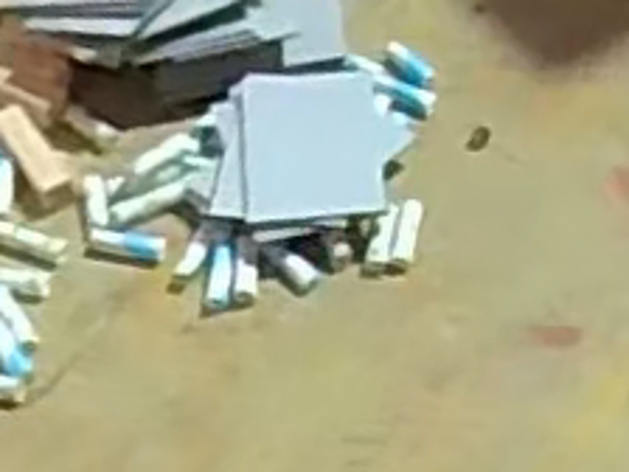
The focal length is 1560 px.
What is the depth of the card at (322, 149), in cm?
47.8
